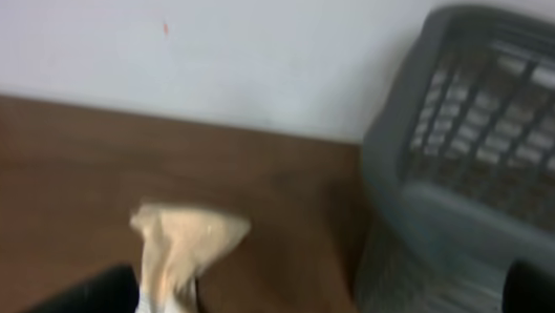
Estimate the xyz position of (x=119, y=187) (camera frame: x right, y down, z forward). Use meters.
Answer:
(-0.226, 0.045, 0.501)

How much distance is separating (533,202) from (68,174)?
637 mm

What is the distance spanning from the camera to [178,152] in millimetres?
548

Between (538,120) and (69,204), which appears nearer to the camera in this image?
(538,120)

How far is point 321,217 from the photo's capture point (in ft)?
1.582

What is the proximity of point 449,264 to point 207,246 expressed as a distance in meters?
0.304

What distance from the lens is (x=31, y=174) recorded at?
509 millimetres

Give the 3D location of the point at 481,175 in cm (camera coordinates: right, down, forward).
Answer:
(26.4, 2.5, 42.5)

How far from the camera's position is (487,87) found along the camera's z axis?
35.9 centimetres

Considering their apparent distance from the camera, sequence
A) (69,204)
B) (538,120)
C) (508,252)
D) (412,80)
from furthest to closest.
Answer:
1. (69,204)
2. (508,252)
3. (538,120)
4. (412,80)

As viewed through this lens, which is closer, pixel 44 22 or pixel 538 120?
pixel 538 120

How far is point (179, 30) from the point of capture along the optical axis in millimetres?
471

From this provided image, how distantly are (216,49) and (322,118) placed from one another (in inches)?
7.58

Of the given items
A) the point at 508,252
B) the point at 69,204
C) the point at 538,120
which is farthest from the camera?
the point at 69,204

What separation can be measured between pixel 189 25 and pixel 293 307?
382mm

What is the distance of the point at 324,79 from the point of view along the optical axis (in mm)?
494

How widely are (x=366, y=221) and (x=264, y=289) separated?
0.173 m

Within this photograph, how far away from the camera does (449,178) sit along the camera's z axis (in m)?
0.447

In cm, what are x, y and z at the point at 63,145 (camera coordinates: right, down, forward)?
(-33.2, -1.7, 54.7)

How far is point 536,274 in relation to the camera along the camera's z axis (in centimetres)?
7.7

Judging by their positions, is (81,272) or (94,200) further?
(94,200)

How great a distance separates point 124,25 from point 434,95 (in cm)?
41.4

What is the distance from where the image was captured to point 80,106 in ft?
1.983
